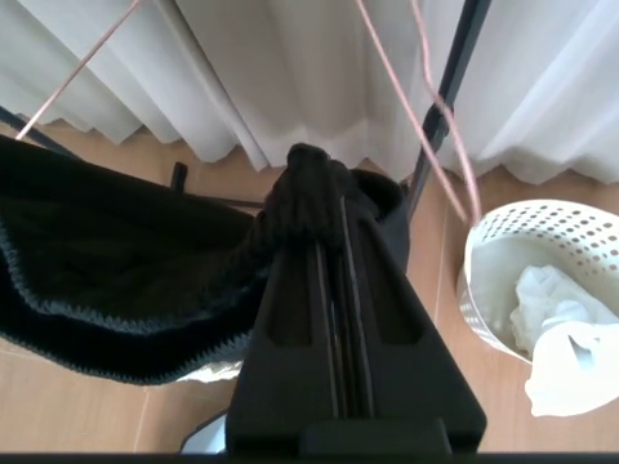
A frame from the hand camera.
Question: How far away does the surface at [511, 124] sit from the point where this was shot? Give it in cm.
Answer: The distance from the camera to the surface at [511, 124] is 96.4 cm.

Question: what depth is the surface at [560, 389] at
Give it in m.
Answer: The z-distance from the camera to the surface at [560, 389] is 0.895 m.

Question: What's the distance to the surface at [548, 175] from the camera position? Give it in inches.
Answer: Along the camera's viewing axis, the surface at [548, 175] is 47.3 in out.

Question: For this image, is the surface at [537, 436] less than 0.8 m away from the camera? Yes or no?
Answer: no

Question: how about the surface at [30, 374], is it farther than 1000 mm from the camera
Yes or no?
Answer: yes

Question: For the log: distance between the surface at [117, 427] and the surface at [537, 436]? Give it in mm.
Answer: Taking depth into account, the surface at [117, 427] and the surface at [537, 436] are 1229 mm apart.

